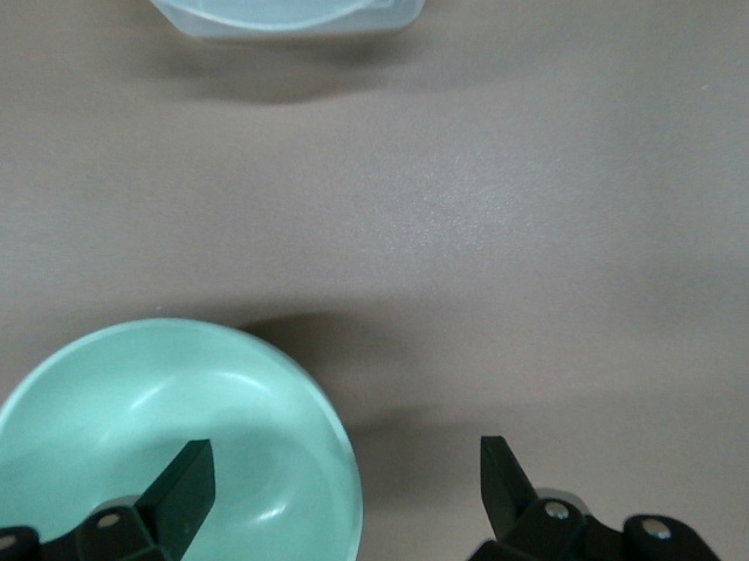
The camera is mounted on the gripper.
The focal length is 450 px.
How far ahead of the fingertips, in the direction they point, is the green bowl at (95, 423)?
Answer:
0.029 m
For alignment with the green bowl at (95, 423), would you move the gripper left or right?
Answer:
Left
